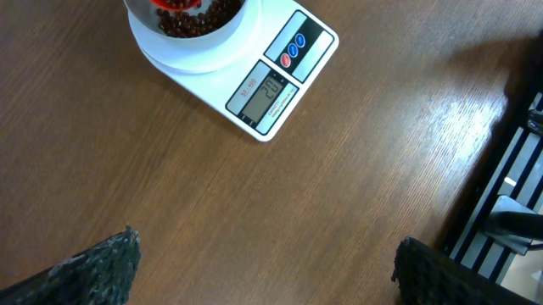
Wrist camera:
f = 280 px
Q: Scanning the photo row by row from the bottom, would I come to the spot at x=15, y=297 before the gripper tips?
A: Yes.
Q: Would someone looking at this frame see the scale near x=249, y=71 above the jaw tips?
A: Yes.
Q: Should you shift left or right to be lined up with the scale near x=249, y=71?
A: Left.
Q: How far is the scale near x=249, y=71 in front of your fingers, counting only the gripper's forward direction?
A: 24.3 cm.
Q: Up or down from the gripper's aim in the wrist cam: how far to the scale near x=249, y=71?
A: Up by 1.9 cm.
